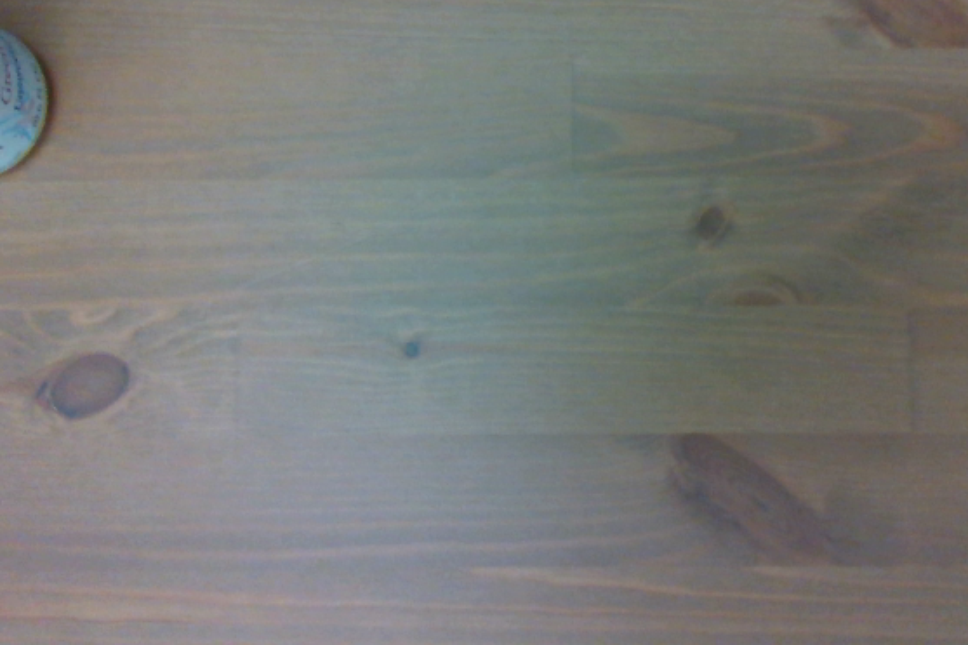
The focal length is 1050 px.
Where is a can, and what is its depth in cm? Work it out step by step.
Pixel: (21, 75)
Endpoints: (24, 46), (24, 159)
Size in the image = 159 - 46 = 113 px
True size ~ 4.0 cm
Depth = focal length * true size / size in the image = 1050 * 4.0 / 113 = 37.2 cm
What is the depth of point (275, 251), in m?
0.389
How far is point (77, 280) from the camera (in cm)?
38.9
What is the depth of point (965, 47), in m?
0.391
